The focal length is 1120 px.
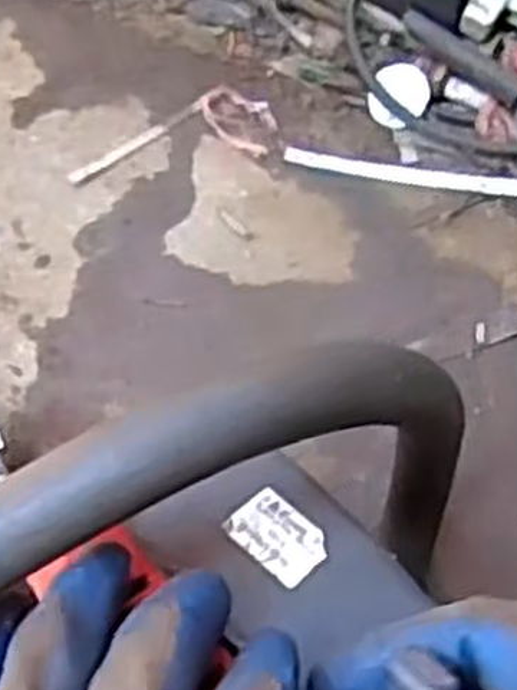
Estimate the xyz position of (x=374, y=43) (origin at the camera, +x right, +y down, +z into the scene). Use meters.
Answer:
(0.059, -0.151, 0.591)

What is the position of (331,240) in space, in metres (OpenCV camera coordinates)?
(0.036, -0.050, 0.562)

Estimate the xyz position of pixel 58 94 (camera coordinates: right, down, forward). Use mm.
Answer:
(-102, -126, 587)

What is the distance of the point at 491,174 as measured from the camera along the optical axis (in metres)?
0.569

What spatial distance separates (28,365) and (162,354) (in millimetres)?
64

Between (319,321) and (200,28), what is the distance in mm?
170

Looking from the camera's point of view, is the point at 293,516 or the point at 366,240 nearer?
the point at 293,516

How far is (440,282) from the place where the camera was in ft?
1.825

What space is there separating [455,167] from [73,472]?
13.77 inches

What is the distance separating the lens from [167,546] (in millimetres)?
353

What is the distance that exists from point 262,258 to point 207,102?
0.292 feet

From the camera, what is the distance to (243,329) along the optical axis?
1.786 ft

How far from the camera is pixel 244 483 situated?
375 millimetres

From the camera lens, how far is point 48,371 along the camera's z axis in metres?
0.532

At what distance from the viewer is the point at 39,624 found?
27.6 cm

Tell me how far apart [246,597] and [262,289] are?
9.04 inches

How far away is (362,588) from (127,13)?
362mm

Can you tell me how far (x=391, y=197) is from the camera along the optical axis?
56.9 centimetres

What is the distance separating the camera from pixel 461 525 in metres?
0.515
